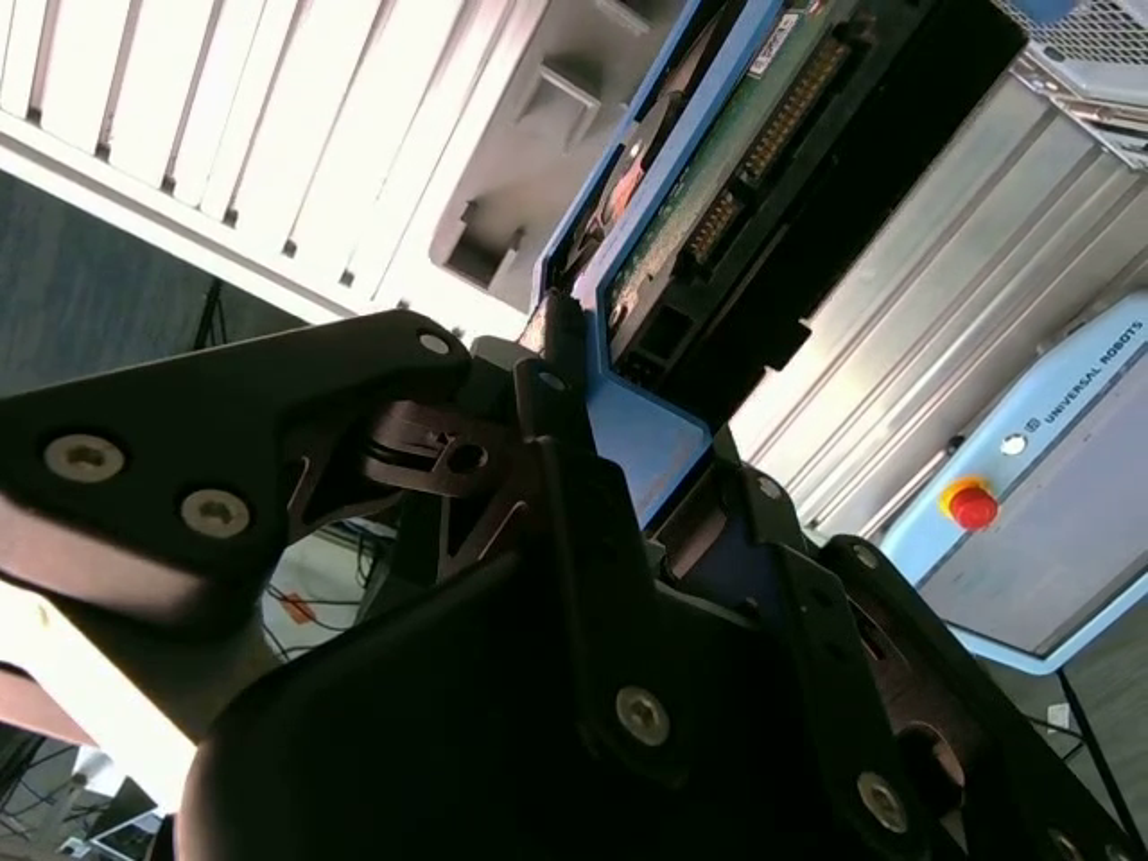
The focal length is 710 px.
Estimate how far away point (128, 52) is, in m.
0.398
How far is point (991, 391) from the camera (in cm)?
50.4
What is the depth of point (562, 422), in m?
0.107
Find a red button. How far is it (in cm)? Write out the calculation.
Position in the image: (974, 510)
Opposite edges: (960, 490), (987, 526)
Apparent span = √((987 − 960)² + (526 − 490)²) = 45 px
Physical span ≈ 3.1 cm
Depth = focal length × physical span / apparent span = 710 × 3.1 / 45 = 48.9 cm
